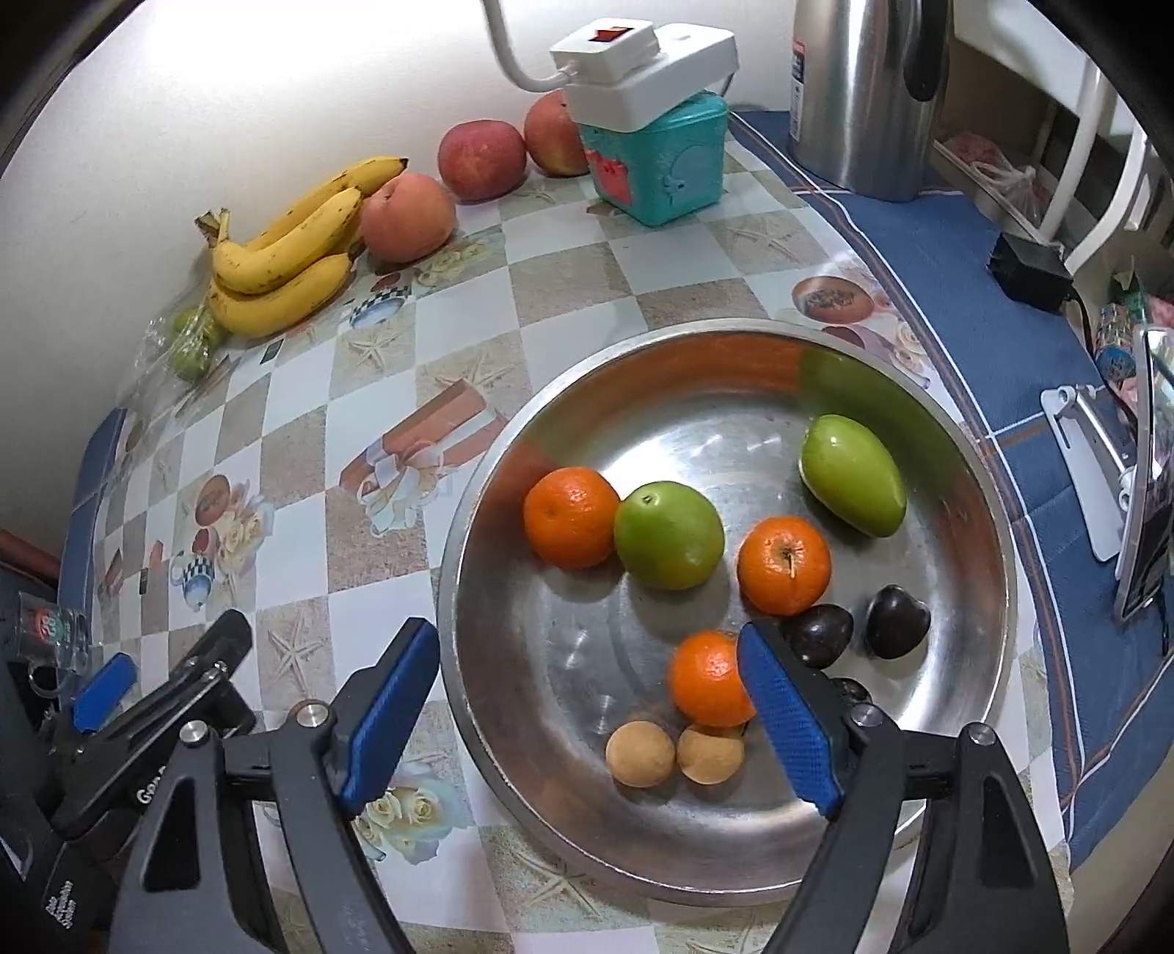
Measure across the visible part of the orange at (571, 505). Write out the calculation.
Actual size ≈ 3.8 cm
Edge pixels: (562, 568), (577, 466)
Size in pixels = √((577 - 562)² + (568 - 466)²) = 103 px
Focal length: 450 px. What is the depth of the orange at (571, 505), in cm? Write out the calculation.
Depth = focal length · actual size / size in pixels = 450 · 3.8 / 103 = 16.6 cm
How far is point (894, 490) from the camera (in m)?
0.142
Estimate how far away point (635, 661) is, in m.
0.169
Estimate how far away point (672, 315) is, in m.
0.219
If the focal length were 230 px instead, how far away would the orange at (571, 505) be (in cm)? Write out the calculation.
Depth = focal length · actual size / size in pixels = 230 · 3.8 / 103 = 8.5 cm
